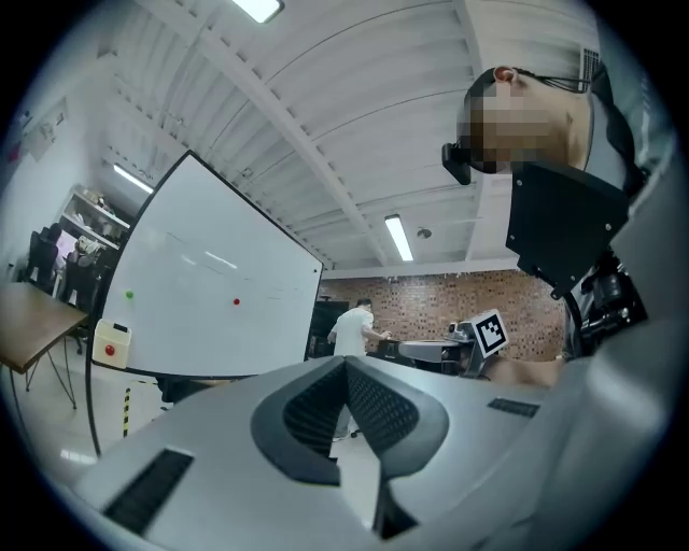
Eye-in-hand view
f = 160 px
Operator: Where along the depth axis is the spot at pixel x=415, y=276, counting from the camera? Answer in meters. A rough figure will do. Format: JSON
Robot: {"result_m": 3.96}
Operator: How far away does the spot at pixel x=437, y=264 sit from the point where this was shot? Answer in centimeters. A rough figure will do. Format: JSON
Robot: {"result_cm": 381}
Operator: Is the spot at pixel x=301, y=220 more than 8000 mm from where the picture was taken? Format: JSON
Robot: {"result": false}
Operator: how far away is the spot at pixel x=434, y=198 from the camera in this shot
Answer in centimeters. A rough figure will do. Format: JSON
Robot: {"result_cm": 236}
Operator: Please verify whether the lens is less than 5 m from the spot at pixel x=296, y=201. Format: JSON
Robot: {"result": true}
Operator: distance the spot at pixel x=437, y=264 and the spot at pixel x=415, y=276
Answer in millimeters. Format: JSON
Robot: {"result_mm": 662}
